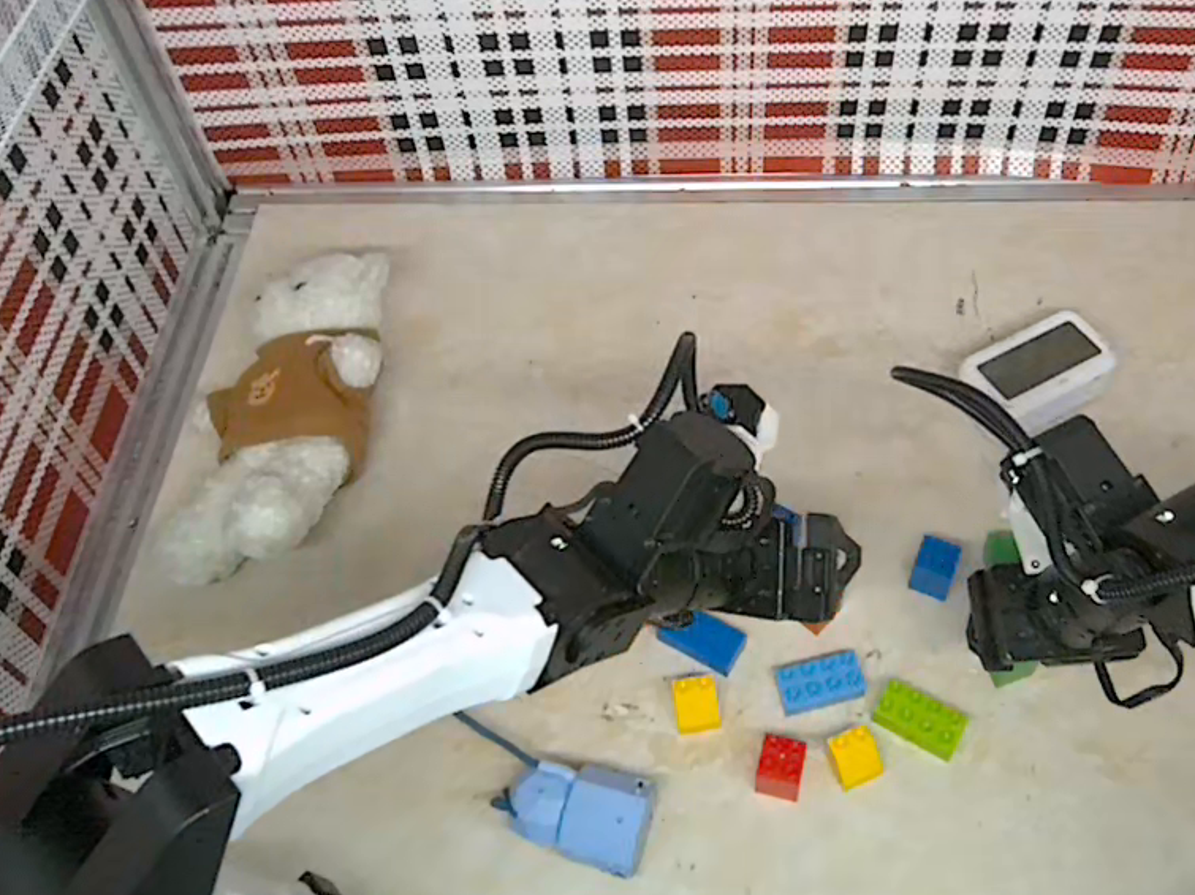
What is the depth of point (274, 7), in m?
1.10
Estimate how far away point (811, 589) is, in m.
0.73
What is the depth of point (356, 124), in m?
1.23
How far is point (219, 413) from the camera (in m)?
1.01
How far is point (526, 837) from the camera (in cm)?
79.7
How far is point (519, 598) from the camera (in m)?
0.58
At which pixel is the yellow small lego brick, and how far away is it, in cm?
(853, 753), 84.8 cm
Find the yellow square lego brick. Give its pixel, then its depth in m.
(697, 701), 0.867 m
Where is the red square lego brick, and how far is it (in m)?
(782, 764), 0.821 m
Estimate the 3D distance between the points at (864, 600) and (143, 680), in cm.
60.9
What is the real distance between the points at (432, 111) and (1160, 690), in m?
0.88
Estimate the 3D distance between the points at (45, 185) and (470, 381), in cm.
39.7
